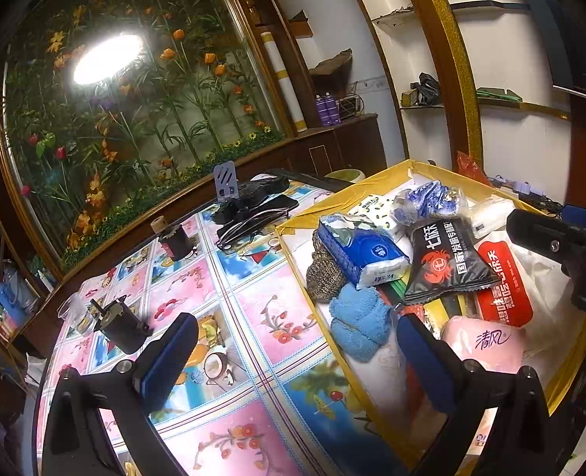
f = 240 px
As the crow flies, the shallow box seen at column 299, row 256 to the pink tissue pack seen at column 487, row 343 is 24.7 centimeters.
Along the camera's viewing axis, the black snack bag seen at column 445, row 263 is 14.8 centimeters out.
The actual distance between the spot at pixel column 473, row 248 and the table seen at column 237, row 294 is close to 26.5 centimeters.
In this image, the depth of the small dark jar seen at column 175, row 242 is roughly 43.3 centimeters.
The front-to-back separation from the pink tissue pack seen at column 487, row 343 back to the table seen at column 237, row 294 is 20.9 centimeters.
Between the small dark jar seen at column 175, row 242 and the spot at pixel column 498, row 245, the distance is 49.7 centimeters.
